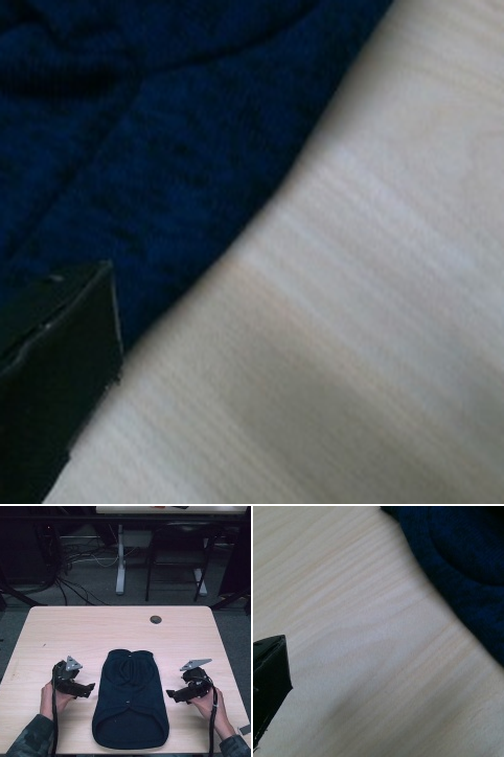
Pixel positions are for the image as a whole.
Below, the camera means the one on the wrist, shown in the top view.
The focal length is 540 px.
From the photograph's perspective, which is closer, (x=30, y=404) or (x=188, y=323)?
(x=30, y=404)

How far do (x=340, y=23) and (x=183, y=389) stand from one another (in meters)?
0.11

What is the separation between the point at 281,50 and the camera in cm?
15.7

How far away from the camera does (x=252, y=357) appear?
0.439 ft

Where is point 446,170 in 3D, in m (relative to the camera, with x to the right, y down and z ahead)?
(0.054, -0.022, 0.142)

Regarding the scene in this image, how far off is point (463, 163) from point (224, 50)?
3.03 inches

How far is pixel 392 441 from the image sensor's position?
0.399 feet

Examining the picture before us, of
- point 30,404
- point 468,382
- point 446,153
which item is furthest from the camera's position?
point 446,153

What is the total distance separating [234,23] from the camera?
0.529 feet

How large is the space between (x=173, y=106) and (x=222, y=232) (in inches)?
1.60

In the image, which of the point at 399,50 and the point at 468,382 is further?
the point at 399,50

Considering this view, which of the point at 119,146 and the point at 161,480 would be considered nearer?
the point at 161,480

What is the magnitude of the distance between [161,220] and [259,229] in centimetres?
2.6

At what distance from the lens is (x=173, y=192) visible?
144 millimetres

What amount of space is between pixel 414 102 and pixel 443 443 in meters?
0.09

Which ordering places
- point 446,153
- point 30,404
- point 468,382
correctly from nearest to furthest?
1. point 30,404
2. point 468,382
3. point 446,153

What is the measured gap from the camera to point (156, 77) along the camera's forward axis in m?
0.16

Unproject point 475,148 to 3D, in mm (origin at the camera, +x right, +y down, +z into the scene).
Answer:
(62, -29, 142)

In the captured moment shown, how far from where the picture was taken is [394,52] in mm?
158

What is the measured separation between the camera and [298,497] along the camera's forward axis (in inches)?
4.77

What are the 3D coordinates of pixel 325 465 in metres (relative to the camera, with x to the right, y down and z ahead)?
(0.017, 0.049, 0.122)

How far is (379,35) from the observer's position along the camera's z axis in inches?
6.33

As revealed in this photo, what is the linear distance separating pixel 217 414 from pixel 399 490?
0.05 meters
